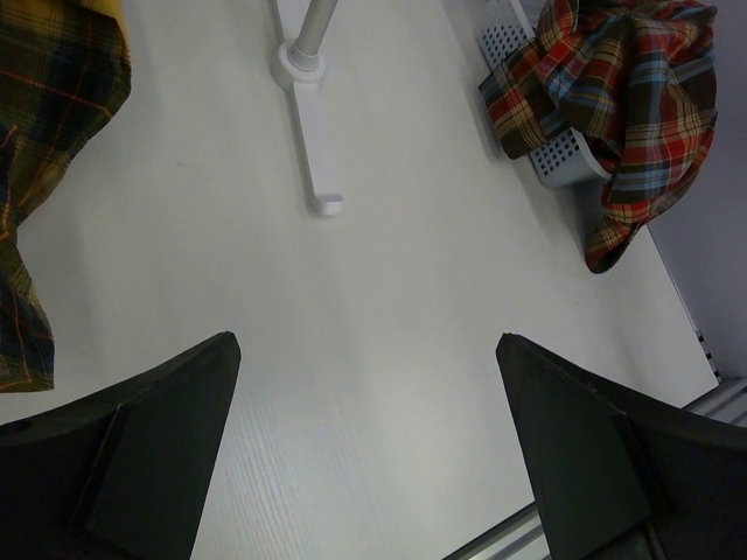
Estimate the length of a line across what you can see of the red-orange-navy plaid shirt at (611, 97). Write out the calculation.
Physical size ≈ 26.9 cm
Opposite edges: (538, 24), (693, 179)
Apparent size = sqrt((693 - 538)^2 + (179 - 24)^2) = 219 px
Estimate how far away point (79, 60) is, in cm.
31.4
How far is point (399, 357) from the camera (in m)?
0.472
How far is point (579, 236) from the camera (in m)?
0.666
